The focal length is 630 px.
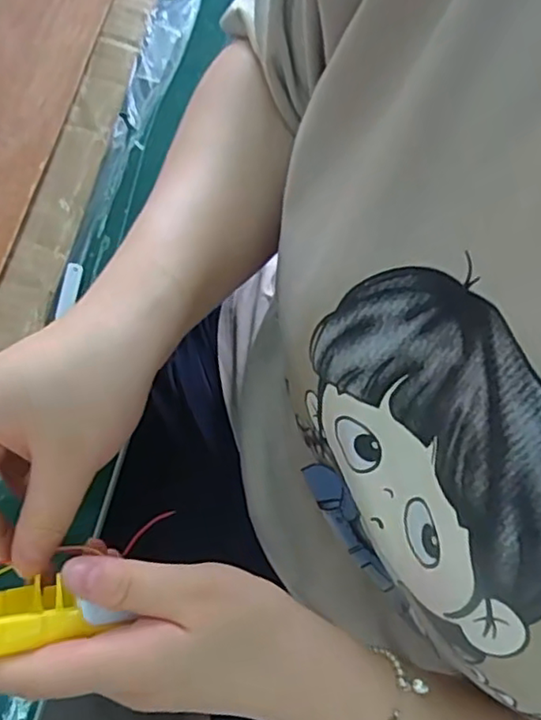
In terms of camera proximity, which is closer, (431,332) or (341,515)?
(431,332)

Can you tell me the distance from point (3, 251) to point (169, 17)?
0.21m

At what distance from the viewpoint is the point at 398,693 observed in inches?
10.50

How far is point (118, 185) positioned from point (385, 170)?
0.772ft

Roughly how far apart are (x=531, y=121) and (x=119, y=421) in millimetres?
175

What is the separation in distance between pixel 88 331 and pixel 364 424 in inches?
4.75

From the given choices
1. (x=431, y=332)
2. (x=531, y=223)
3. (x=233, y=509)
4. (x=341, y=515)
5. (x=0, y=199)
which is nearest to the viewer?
(x=531, y=223)

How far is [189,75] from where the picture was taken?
0.47 metres

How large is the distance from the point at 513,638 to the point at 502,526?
42mm

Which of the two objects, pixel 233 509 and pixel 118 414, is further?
pixel 233 509

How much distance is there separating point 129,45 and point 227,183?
7.47 inches

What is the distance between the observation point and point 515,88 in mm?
197

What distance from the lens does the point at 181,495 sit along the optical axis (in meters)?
0.46

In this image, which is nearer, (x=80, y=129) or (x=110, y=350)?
(x=110, y=350)

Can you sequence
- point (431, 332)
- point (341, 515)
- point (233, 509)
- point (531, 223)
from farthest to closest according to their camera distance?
point (233, 509) > point (341, 515) > point (431, 332) > point (531, 223)

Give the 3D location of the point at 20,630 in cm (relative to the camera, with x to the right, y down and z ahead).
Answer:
(-9.7, 10.6, 22.5)

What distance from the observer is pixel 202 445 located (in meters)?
0.47

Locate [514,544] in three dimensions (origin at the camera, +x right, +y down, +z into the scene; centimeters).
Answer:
(8.1, 6.3, 22.0)

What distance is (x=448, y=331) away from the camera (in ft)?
0.76

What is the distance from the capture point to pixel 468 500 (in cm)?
22.1

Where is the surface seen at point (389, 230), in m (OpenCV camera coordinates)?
(0.041, -0.044, 0.237)

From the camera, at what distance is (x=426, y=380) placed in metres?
0.24

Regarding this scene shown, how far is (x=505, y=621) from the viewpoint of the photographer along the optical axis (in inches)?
8.84
